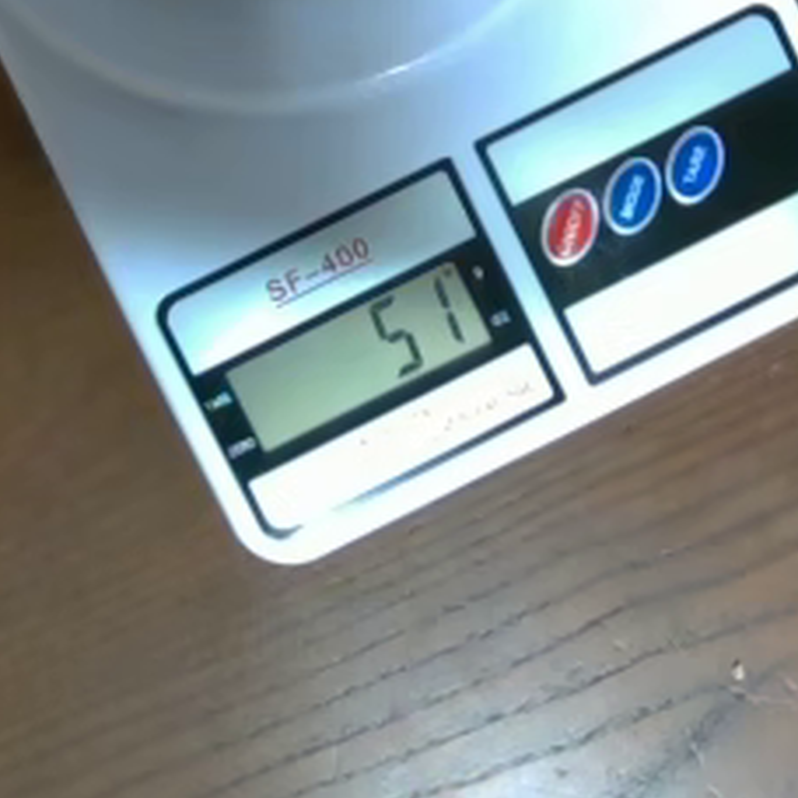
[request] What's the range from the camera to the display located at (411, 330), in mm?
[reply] About 232 millimeters
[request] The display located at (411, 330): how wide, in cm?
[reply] About 1.8 centimeters
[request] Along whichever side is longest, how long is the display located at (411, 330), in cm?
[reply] About 5.1 centimeters
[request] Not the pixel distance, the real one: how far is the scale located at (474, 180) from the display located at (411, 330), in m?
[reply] About 0.033 meters
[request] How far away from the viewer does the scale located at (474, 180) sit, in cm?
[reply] About 23.1 centimeters
